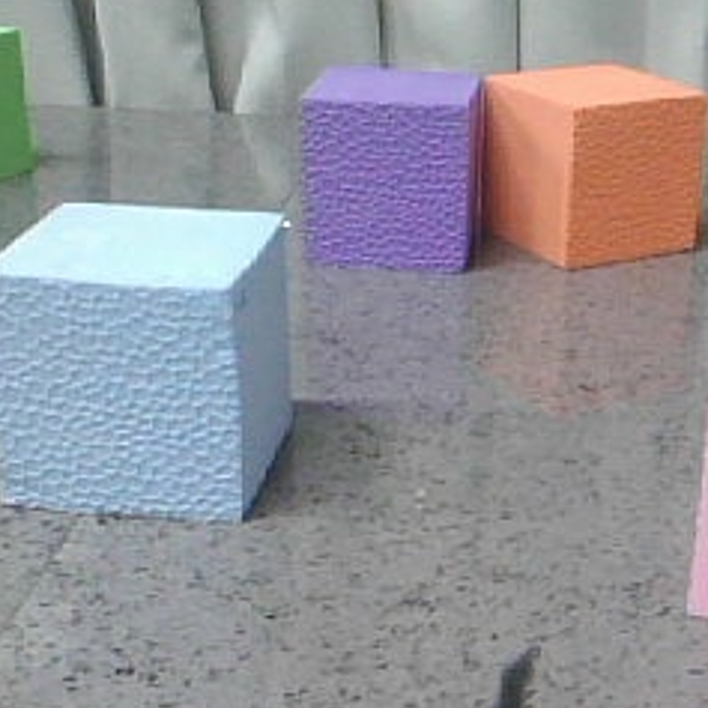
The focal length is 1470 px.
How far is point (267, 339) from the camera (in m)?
0.368
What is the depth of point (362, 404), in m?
0.423
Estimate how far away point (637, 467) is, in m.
0.385
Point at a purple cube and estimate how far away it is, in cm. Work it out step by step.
Location: (389, 135)
Edge pixels: (303, 164), (476, 171)
Span in pixels = √((476 - 303)² + (171 - 164)²) = 173 px
Actual span ≈ 6.2 cm
Depth = focal length · actual span / span in pixels = 1470 · 6.2 / 173 = 52.7 cm
